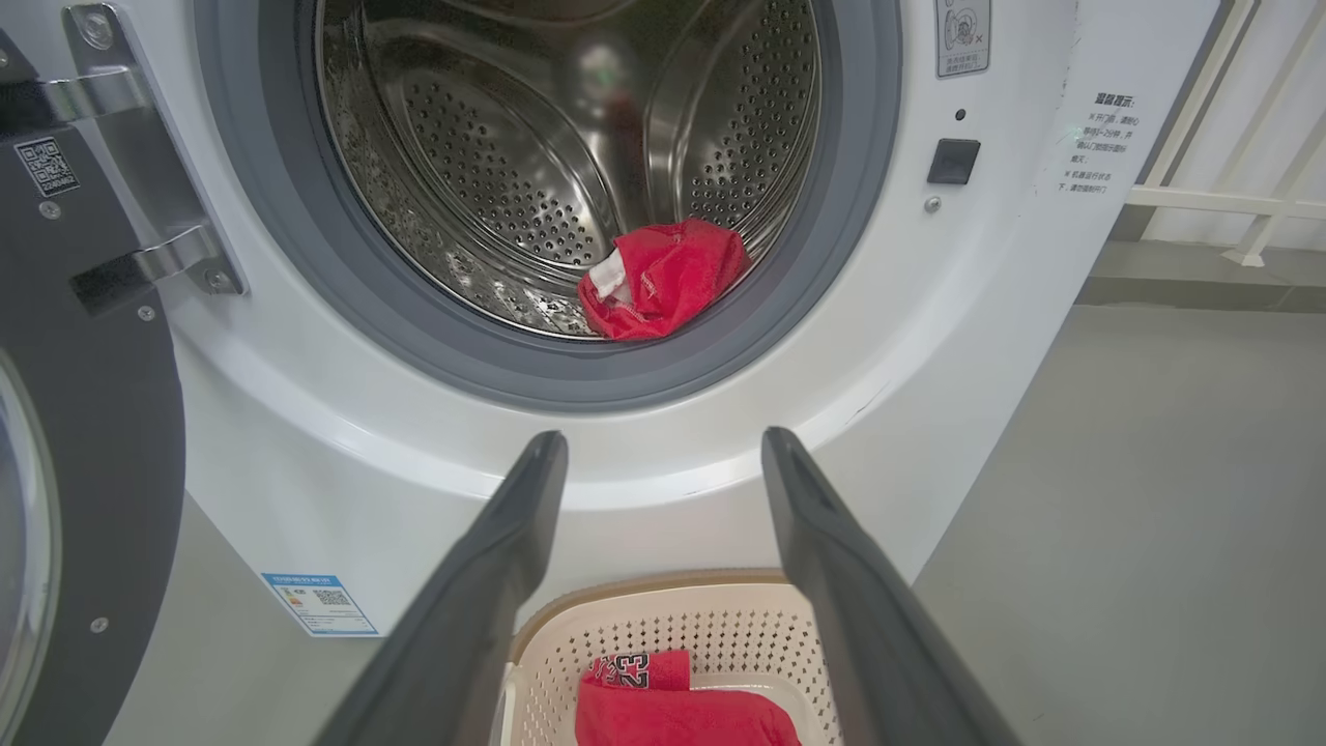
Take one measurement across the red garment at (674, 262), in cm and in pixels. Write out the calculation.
Physical span ≈ 12.5 cm
Edges: (592, 327), (720, 227)
Span in the image = √((720 − 592)² + (327 − 227)²) = 162 px
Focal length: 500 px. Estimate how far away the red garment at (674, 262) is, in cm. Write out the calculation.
Depth = focal length × physical span ÷ span in the image = 500 × 12.5 ÷ 162 = 38.6 cm
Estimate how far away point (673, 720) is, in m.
0.415
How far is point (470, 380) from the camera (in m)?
0.335
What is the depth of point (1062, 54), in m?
0.223
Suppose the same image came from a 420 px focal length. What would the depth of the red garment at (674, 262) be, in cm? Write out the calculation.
Depth = focal length × physical span ÷ span in the image = 420 × 12.5 ÷ 162 = 32.4 cm
